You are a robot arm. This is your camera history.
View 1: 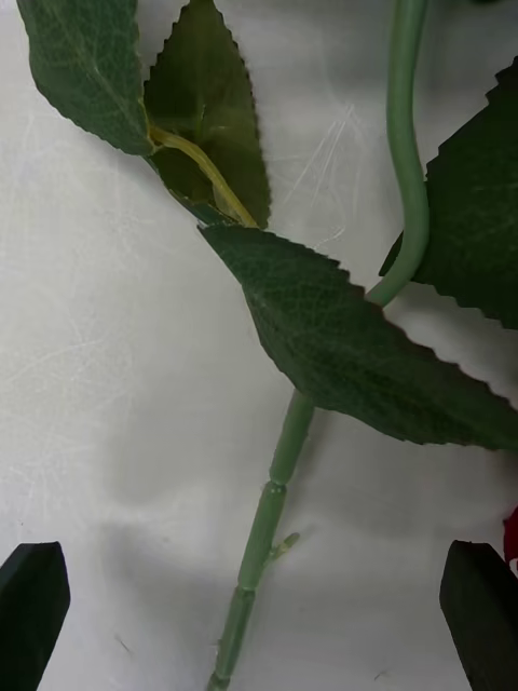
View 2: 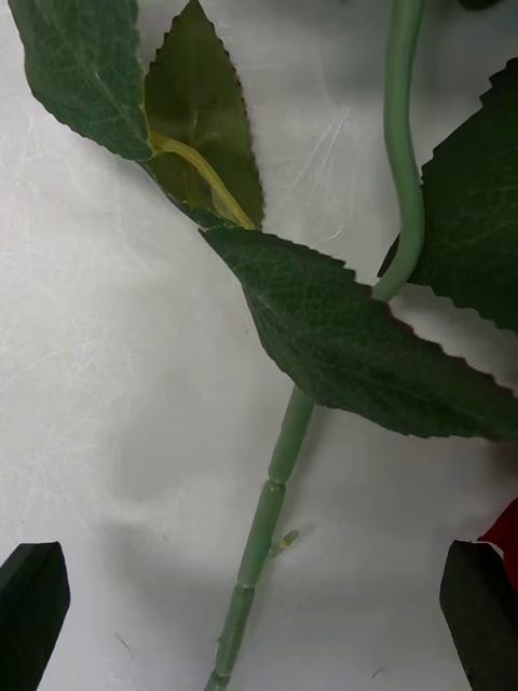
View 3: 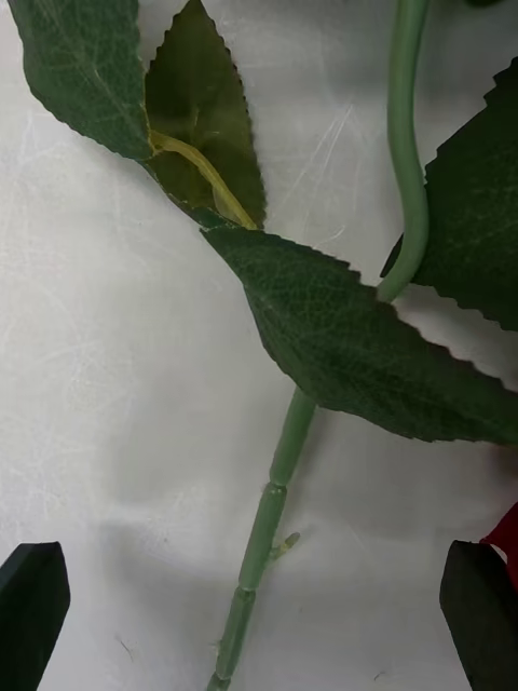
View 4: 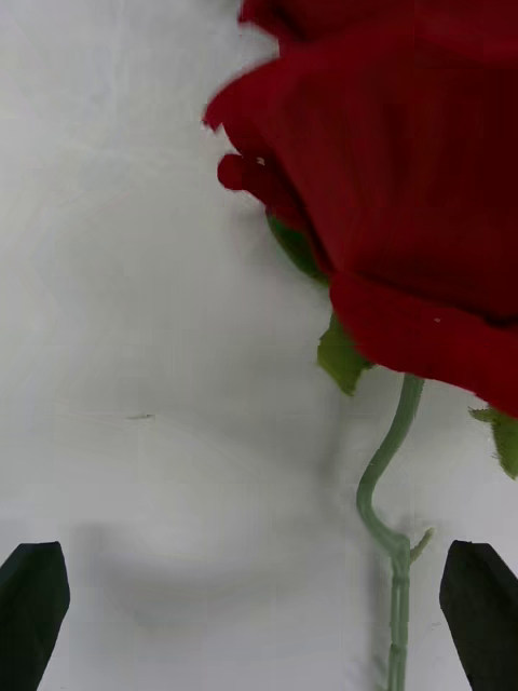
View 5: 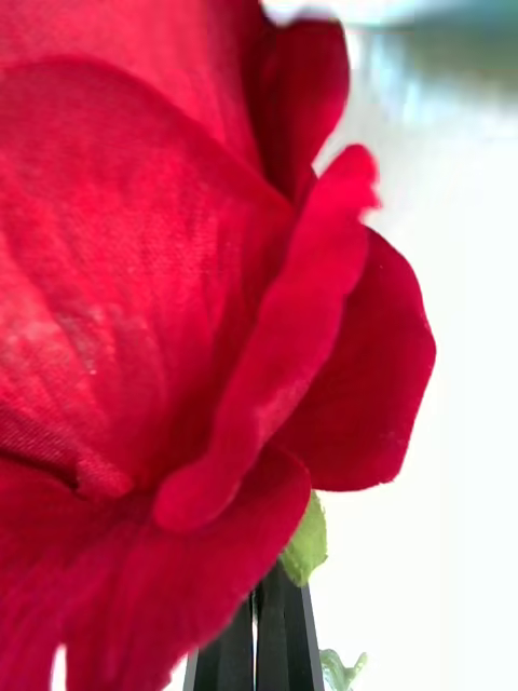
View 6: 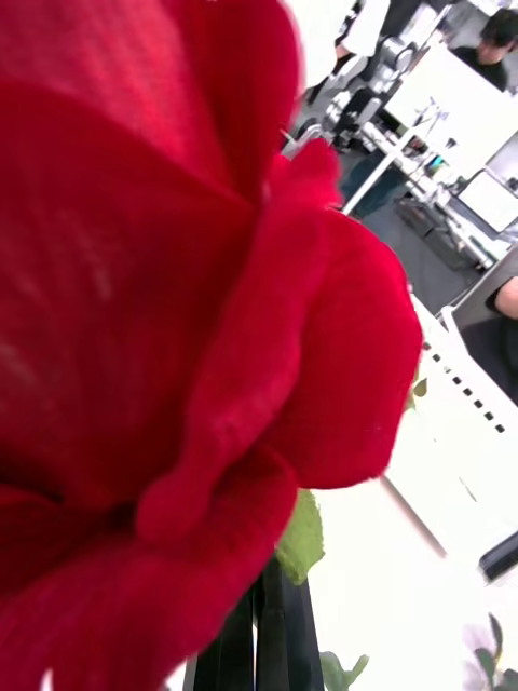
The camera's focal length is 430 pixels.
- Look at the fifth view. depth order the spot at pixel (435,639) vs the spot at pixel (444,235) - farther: spot at pixel (435,639)
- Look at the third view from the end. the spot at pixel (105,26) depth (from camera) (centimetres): 9.0
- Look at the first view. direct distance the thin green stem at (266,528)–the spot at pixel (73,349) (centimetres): 6.9
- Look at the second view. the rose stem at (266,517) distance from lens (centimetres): 10.9
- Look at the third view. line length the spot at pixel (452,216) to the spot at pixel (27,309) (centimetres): 10.4
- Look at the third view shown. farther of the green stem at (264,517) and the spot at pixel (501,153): green stem at (264,517)
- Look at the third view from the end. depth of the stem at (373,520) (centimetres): 12.7
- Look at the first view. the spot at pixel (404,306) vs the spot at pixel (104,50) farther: spot at pixel (404,306)
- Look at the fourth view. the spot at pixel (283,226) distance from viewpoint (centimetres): 10.0
